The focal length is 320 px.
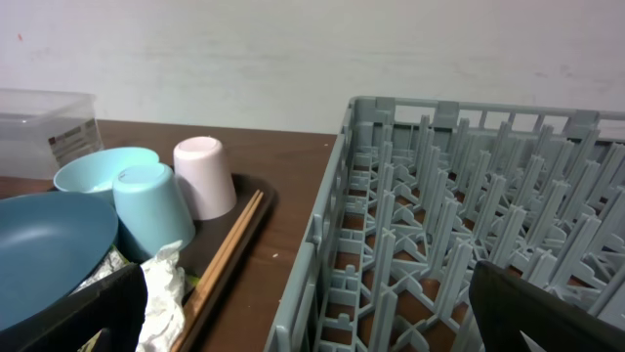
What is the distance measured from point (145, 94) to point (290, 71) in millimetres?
308

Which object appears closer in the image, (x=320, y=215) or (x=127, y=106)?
(x=320, y=215)

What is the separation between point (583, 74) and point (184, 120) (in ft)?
2.370

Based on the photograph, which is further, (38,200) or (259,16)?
(259,16)

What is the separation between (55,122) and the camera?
0.442m

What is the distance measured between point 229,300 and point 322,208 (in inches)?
5.51

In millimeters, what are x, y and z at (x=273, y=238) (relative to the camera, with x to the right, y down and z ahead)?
(-41, 72, 362)

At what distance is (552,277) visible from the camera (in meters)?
0.277

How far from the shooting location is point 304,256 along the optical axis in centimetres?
19.8

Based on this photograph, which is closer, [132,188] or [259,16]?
[132,188]

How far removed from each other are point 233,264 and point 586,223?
0.303 metres

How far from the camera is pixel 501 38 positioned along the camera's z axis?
499 millimetres

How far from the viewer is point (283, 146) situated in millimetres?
575

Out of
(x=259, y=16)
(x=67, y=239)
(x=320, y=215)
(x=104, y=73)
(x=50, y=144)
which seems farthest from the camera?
(x=104, y=73)

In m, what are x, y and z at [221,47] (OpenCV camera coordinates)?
(-0.161, -0.231, 0.575)

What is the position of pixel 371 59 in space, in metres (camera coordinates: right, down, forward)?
(0.107, -0.199, 0.545)

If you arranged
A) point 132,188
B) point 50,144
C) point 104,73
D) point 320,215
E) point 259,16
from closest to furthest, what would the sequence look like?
1. point 320,215
2. point 132,188
3. point 50,144
4. point 259,16
5. point 104,73

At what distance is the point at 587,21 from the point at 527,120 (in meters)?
0.159

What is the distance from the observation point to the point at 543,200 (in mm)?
317

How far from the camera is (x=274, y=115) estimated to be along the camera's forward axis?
62.5cm

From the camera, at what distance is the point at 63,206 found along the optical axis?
1.135ft

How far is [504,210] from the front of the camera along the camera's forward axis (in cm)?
38.3

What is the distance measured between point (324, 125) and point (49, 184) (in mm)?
454
